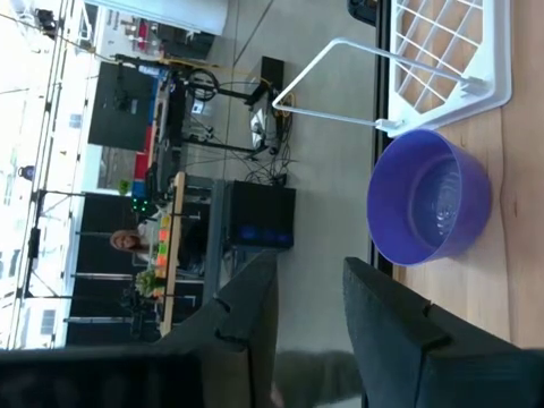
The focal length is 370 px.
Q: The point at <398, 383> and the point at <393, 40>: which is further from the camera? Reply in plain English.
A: The point at <393, 40> sits farther back.
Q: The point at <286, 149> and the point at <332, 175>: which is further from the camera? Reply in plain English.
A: The point at <286, 149> sits farther back.
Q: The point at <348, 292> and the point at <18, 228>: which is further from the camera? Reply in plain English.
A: The point at <18, 228> sits farther back.
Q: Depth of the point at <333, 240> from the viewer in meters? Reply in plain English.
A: Maybe 2.18 m.
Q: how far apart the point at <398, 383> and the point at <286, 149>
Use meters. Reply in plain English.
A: It comes to 3.00 m.
